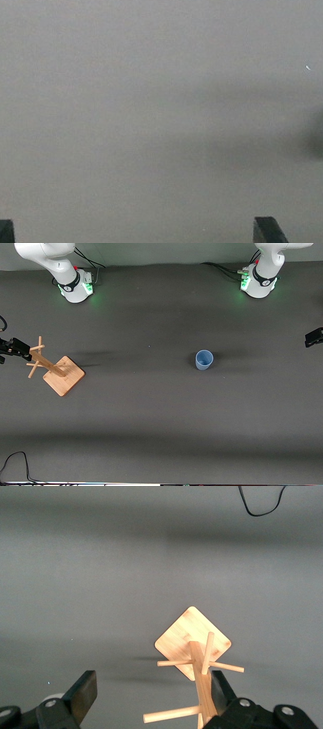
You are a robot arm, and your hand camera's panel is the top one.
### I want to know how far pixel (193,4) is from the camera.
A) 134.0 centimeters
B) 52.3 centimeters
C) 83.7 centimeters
B) 52.3 centimeters

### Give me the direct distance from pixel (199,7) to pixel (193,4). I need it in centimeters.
0.8 centimeters.

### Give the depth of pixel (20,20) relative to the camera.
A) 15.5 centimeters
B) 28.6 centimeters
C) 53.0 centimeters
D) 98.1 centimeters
C) 53.0 centimeters

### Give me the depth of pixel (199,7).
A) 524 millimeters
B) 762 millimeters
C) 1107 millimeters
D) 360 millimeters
A) 524 millimeters

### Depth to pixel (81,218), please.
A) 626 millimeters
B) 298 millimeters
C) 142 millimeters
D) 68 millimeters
A) 626 millimeters

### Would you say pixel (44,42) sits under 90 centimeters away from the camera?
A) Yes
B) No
A) Yes

